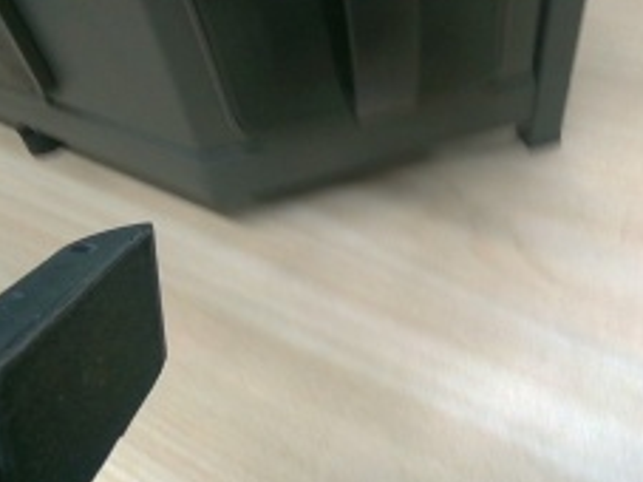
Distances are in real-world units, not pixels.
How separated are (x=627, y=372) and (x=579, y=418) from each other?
20 mm

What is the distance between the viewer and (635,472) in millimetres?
144

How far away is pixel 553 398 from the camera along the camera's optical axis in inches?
6.26

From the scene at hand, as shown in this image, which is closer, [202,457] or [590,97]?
[202,457]

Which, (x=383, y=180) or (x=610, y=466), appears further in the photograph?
(x=383, y=180)

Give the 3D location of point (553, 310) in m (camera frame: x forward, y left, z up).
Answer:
(0.176, -0.068, -0.020)

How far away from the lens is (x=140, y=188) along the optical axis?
0.789 ft

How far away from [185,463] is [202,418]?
0.012 metres

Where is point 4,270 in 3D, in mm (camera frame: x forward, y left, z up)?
(224, 108, -10)

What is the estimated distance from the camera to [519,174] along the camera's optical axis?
8.36 inches

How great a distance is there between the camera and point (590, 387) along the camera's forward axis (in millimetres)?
159

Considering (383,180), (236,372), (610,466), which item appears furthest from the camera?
(383,180)

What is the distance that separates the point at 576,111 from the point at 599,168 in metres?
0.033

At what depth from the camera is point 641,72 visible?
0.240m

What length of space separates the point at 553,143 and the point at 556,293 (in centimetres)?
6.8

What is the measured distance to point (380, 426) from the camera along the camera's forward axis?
0.163 meters

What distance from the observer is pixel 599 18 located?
0.883 ft

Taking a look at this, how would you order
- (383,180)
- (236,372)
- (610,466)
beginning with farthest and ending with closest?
(383,180) → (236,372) → (610,466)

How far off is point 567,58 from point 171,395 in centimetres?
16.5

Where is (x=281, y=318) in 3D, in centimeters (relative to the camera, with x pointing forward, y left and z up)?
(19.0, 1.1, -2.3)

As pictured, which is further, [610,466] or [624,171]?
[624,171]

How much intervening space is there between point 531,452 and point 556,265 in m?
0.060

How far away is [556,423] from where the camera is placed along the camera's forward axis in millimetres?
155
